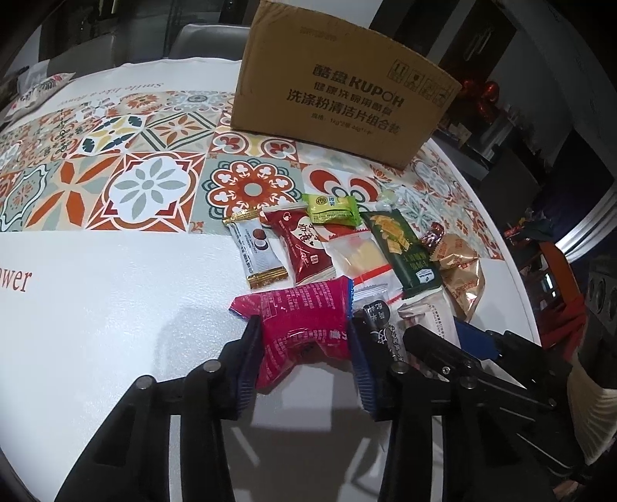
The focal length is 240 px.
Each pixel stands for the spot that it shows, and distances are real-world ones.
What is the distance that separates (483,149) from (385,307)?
352.0cm

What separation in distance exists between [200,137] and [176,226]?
4.90 inches

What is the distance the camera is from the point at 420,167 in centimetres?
33.1

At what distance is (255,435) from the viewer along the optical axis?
9.8 cm

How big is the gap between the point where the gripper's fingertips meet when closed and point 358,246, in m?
0.077

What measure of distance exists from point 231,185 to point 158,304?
0.365ft

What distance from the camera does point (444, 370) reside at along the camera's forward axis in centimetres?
10.2

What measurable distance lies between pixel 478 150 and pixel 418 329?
11.395 feet

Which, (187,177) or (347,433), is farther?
(187,177)

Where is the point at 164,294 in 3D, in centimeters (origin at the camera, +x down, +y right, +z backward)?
(1.9, -8.4, -12.2)

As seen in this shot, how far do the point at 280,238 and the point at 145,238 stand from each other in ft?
0.314

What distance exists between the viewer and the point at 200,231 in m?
0.151

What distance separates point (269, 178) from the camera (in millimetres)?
199

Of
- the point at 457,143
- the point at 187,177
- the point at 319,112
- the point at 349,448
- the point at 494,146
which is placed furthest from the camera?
the point at 494,146

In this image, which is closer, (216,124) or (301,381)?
(301,381)

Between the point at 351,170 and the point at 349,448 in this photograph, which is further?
the point at 351,170

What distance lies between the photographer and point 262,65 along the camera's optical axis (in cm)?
16.2

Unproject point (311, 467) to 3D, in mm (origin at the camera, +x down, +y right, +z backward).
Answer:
(113, 3, -95)

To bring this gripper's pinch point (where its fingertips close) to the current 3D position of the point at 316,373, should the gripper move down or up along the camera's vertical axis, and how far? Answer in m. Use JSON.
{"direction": "down", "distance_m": 0.030}

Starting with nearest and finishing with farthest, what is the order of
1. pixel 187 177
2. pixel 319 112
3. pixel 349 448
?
pixel 349 448 < pixel 187 177 < pixel 319 112

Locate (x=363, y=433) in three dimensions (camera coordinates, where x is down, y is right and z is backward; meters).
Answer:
(0.103, 0.035, -0.113)

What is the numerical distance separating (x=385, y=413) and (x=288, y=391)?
0.067 metres

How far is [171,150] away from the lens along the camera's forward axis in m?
0.185

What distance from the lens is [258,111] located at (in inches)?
8.16

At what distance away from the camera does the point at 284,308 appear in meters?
0.121

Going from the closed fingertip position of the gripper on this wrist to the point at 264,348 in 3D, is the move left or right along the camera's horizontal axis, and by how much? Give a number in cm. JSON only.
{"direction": "left", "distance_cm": 2.0}

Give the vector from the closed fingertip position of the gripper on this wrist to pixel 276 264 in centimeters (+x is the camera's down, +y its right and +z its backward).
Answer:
(-3.4, -1.8, -1.7)
